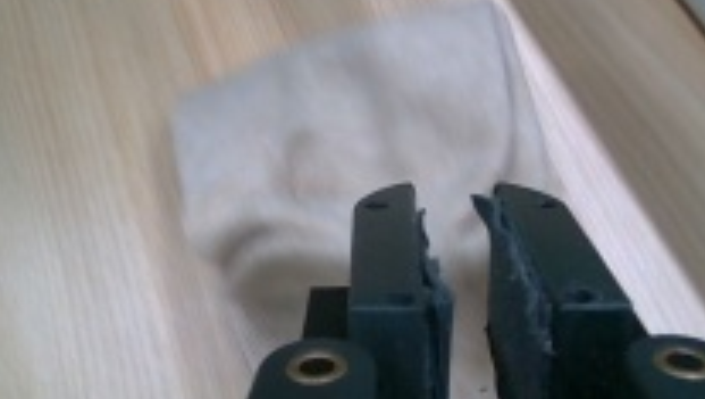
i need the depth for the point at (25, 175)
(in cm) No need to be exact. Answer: Approximately 20cm.
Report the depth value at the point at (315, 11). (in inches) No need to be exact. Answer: Approximately 9in.
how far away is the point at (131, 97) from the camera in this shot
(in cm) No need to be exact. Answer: Approximately 21cm.
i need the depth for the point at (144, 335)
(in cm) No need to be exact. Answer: Approximately 18cm.
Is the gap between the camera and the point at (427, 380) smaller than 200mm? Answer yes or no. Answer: Yes.
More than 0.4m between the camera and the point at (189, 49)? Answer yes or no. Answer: No.
